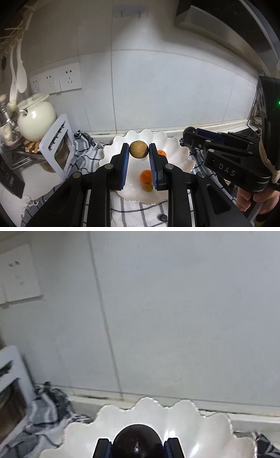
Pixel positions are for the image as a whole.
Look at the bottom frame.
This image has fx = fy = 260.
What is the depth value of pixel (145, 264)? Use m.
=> 0.323 m
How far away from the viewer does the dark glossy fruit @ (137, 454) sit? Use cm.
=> 10.6 cm
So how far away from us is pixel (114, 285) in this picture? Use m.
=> 0.350 m
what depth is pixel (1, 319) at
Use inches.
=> 18.0 in
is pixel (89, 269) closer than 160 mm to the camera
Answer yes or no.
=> no
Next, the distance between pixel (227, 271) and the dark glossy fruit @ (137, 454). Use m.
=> 0.252 m
